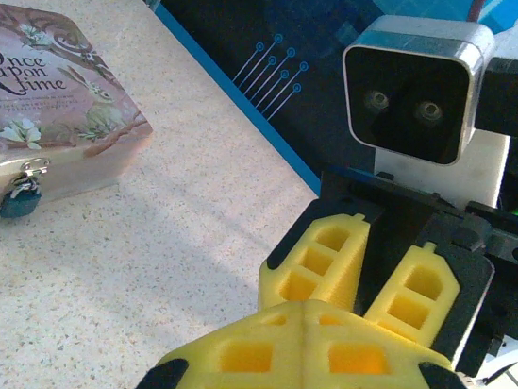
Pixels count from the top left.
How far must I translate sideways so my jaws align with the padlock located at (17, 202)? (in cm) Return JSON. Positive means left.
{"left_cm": 23.6}
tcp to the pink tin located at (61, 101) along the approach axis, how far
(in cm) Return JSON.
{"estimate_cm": 25.6}
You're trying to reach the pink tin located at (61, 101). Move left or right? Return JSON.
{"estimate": "left"}
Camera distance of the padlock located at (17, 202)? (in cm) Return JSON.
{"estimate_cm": 30.0}
